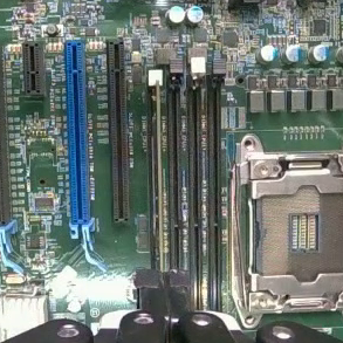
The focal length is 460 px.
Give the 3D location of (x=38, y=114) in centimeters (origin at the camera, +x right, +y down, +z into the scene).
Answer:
(-6.8, -2.9, 23.0)

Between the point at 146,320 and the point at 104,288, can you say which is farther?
the point at 104,288

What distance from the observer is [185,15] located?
225mm

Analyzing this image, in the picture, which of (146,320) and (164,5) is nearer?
(146,320)

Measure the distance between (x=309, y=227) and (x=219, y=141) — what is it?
0.067 meters

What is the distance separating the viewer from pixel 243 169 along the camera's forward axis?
0.795ft

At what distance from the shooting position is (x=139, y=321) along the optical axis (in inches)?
4.42

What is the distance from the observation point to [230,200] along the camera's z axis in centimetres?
24.5

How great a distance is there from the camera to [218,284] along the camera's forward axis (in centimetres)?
24.8

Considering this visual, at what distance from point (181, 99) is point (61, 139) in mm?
65

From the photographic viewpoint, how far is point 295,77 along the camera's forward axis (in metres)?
0.239

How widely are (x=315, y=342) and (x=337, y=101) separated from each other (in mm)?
162

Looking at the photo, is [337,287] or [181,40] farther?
[337,287]

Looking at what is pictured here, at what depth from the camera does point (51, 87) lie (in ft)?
0.750

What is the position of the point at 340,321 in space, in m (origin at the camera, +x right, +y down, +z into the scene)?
(0.091, 0.081, 0.262)

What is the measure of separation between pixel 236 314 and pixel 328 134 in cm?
10.7

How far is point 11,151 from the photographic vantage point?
23.1 centimetres
